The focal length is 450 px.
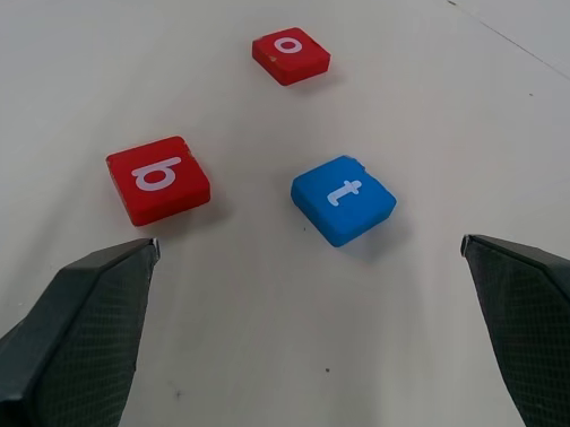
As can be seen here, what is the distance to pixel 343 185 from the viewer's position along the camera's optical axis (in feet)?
0.578

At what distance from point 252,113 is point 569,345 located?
0.170m

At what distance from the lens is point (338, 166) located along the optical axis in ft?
0.597

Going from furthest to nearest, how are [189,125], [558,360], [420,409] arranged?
[189,125] > [420,409] > [558,360]

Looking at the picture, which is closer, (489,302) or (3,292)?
(489,302)

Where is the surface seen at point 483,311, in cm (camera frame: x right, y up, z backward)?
(4.3, -2.1, -9.6)

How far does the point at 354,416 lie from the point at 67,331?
0.311ft

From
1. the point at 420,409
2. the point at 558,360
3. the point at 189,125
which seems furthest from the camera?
the point at 189,125

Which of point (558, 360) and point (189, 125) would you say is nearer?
point (558, 360)

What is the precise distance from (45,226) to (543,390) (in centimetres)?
16.0

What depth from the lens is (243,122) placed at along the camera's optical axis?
0.675ft

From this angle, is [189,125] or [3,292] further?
[189,125]

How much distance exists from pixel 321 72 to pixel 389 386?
0.162 metres

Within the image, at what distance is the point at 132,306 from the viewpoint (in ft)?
0.288

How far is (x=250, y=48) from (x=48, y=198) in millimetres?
134

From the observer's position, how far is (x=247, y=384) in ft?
0.435

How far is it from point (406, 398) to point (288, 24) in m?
0.215

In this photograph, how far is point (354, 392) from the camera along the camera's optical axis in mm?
135

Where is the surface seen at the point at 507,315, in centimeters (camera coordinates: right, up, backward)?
(4.3, -2.0, -8.5)

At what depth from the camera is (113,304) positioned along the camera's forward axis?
7.8cm

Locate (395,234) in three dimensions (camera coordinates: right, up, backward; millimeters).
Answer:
(43, -8, -174)

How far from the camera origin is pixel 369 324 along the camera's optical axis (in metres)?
0.150

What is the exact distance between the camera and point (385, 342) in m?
0.146
